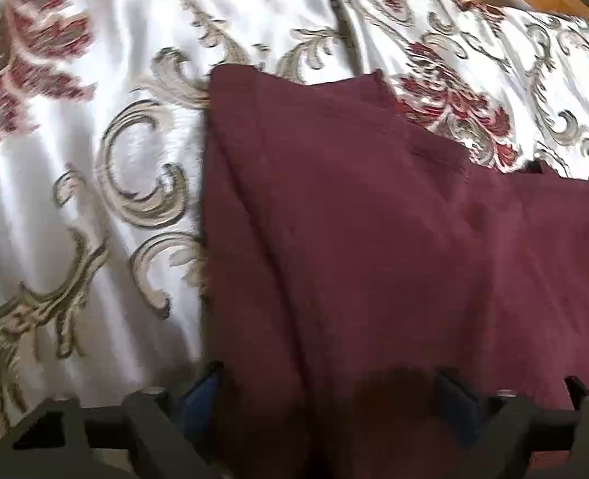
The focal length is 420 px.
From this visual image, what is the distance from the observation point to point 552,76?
0.420 metres

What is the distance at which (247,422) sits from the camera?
0.453 feet

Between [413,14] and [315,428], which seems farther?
[413,14]

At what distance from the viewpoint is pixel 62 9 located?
0.181 m

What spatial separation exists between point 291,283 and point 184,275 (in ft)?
0.144

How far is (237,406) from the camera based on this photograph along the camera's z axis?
139 millimetres

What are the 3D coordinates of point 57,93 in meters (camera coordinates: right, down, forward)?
(-0.117, -0.073, 0.173)

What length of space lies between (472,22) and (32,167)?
48.9 cm

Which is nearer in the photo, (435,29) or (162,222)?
(162,222)

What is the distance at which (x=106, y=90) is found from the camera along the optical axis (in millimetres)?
195

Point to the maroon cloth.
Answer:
[383, 246]

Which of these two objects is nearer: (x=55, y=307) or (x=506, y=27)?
(x=55, y=307)

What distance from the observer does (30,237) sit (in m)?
0.134

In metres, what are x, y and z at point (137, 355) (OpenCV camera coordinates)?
(-0.056, 0.040, 0.136)

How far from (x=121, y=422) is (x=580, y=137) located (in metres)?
0.517

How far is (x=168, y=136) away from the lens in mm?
198

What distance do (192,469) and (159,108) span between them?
0.610 ft

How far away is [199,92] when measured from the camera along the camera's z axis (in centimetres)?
22.4
